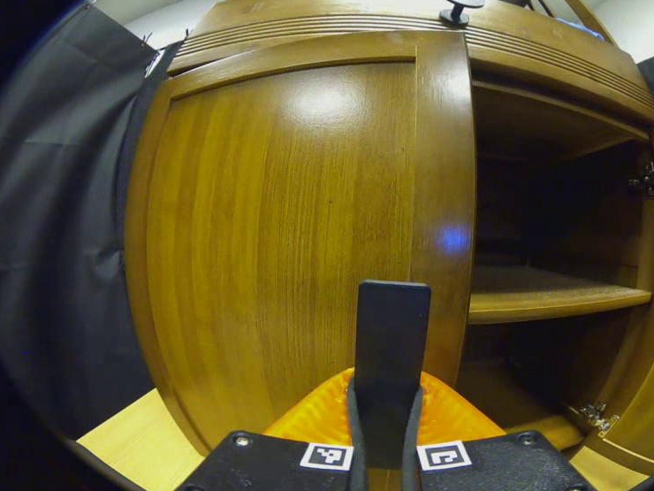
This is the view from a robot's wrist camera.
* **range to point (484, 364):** 55.2 cm.
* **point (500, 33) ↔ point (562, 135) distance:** 16.8 cm.
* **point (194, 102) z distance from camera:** 19.4 cm.
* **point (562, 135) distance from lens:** 23.0 cm.
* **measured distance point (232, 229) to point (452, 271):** 14.0 cm.
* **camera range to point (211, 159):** 18.8 cm.
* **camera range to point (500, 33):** 15.7 cm.
